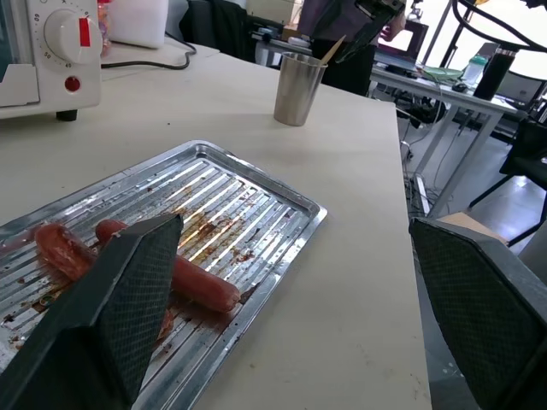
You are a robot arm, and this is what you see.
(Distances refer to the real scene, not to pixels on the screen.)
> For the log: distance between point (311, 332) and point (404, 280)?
That's roughly 9.7 centimetres.
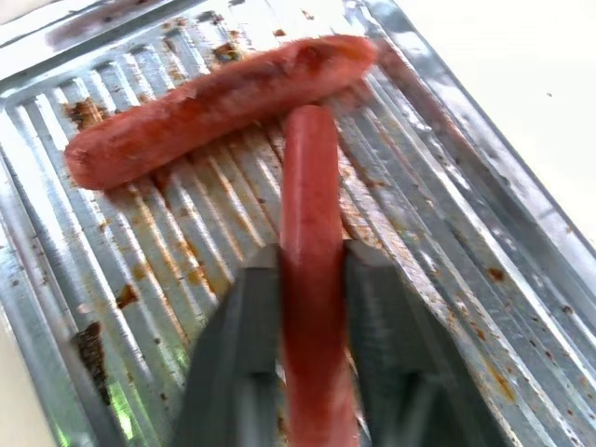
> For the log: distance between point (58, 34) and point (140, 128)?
That's roughly 6.1 centimetres.
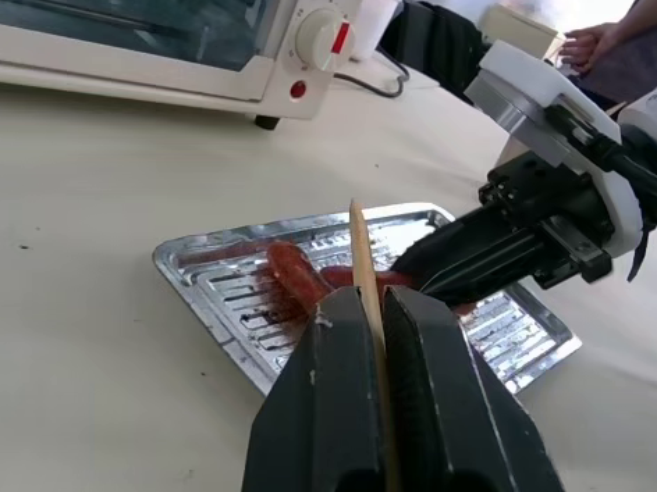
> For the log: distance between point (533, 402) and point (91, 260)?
That's roughly 21.9 centimetres.
